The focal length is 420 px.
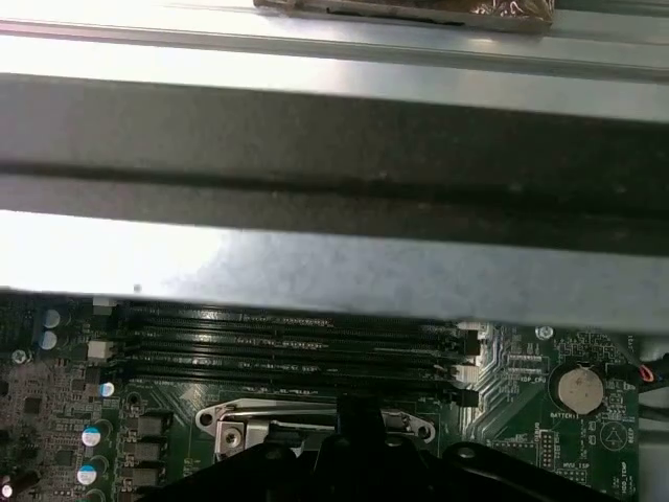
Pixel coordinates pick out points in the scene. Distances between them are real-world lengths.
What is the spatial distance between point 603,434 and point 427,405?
3.14 inches

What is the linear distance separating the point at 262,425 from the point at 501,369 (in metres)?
0.106

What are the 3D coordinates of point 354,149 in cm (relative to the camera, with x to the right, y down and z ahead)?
(0.2, -0.9, 3.5)

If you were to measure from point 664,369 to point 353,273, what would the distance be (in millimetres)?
226

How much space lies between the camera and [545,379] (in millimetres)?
182

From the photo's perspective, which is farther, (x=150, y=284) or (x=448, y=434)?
(x=448, y=434)

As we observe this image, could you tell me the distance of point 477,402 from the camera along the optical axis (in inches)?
6.53

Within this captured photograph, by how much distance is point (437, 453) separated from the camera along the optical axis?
17.7 cm

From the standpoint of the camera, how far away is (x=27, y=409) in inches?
6.89

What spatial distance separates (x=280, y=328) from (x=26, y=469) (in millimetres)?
122

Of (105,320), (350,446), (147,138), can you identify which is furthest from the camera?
(105,320)

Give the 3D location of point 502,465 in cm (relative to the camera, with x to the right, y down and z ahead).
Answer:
(4.2, 5.2, 10.1)

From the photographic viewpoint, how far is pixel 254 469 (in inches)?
3.93

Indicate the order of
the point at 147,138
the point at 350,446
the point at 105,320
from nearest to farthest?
the point at 147,138 < the point at 350,446 < the point at 105,320

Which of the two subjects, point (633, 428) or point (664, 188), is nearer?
point (664, 188)

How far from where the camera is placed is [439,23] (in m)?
0.223

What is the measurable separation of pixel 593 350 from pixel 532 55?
6.14 inches

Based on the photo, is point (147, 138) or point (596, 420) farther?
point (596, 420)

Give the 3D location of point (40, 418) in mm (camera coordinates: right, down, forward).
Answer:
(-125, 70, 175)

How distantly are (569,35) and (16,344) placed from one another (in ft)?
1.036

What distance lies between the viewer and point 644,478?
19.2 centimetres

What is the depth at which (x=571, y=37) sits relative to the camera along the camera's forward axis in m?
0.226

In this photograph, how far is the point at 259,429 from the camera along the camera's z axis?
0.171 m
